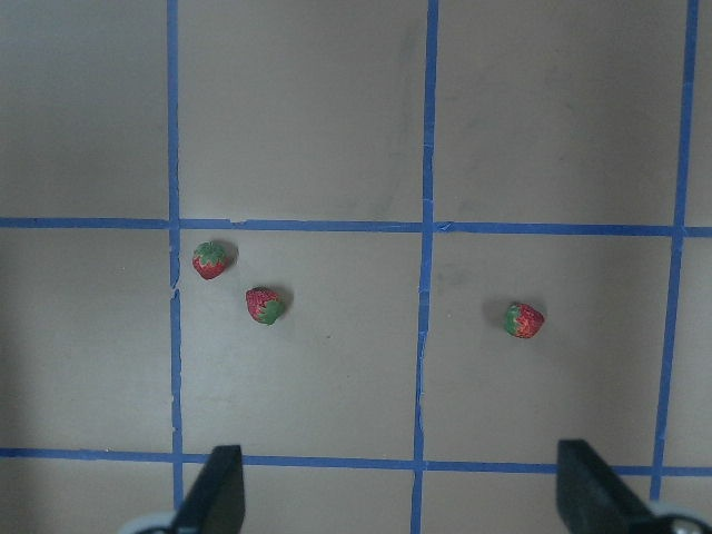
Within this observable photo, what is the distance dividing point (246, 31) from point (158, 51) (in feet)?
0.28

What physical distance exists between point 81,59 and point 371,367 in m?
0.40

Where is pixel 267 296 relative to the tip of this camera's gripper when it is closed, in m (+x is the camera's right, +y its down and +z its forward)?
(-0.095, -0.032, 0.317)

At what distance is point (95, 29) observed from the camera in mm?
480

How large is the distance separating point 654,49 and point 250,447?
1.762ft

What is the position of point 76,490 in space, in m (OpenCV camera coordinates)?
(-0.288, 0.226, 0.525)

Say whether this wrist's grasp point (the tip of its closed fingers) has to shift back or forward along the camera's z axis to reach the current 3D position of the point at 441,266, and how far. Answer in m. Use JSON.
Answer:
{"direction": "forward", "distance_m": 0.334}

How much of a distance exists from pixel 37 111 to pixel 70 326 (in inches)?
8.20

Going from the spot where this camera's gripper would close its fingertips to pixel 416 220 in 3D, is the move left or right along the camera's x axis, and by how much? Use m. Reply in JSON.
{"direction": "right", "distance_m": 0.044}

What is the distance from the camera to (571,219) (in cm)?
48.6

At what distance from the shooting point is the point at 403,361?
1.654ft

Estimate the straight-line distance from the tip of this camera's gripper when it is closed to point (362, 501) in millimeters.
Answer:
400

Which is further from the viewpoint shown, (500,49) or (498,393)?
(498,393)

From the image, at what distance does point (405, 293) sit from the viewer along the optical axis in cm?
49.7

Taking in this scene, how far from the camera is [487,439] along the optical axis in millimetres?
510

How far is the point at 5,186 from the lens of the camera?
49.7cm

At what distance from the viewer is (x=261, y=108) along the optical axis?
0.48m

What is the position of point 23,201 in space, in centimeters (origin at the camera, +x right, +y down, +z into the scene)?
(-32.3, -6.5, 49.8)

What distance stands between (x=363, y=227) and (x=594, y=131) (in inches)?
9.12

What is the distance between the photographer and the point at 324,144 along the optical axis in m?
0.48

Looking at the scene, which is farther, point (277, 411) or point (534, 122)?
point (277, 411)

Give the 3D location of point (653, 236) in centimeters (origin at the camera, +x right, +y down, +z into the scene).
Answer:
(27.9, -3.1, 48.6)

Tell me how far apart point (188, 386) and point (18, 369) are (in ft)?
0.57

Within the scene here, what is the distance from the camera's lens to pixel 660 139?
476 mm
